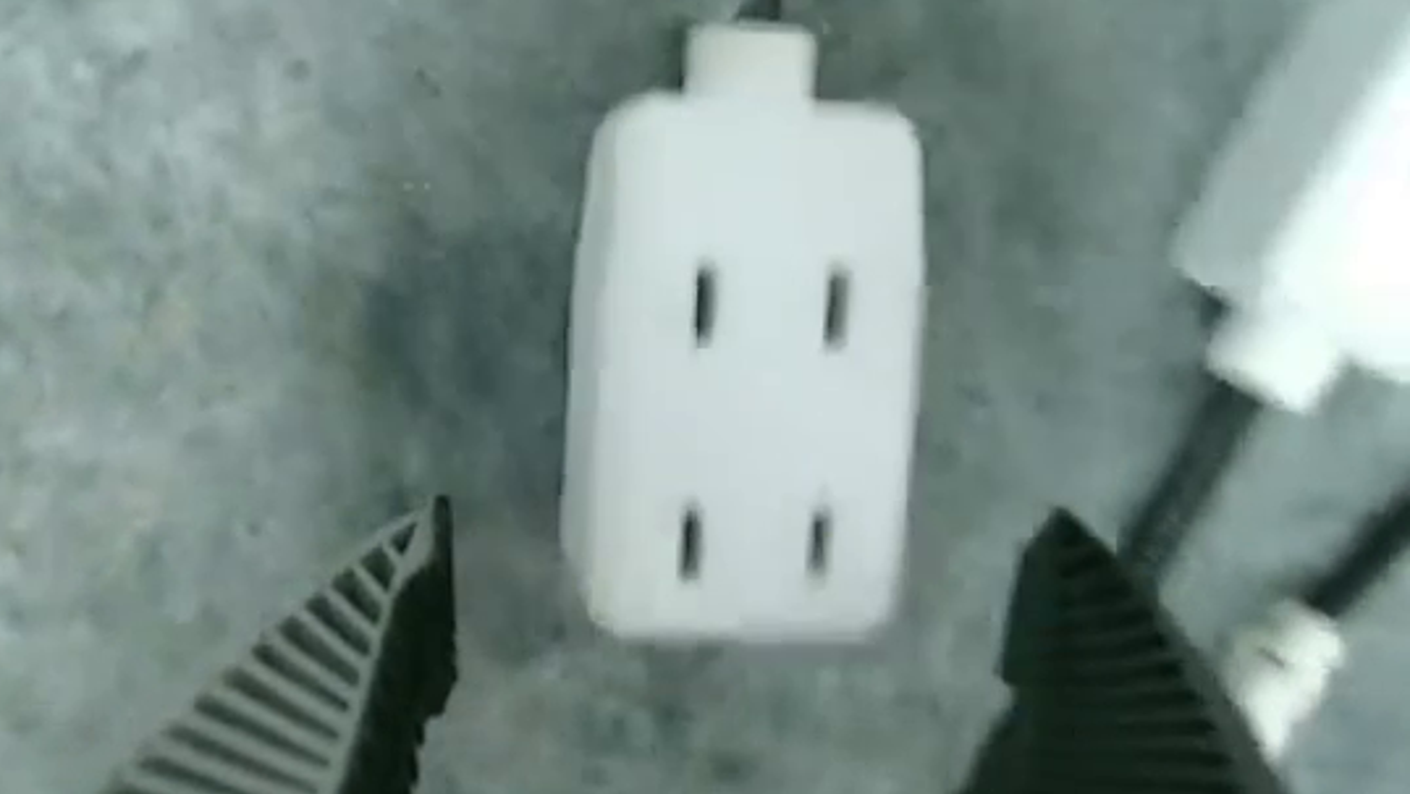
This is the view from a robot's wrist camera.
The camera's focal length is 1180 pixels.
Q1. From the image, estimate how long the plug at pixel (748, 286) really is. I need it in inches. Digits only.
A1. 2

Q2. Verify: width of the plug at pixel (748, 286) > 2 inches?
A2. No.

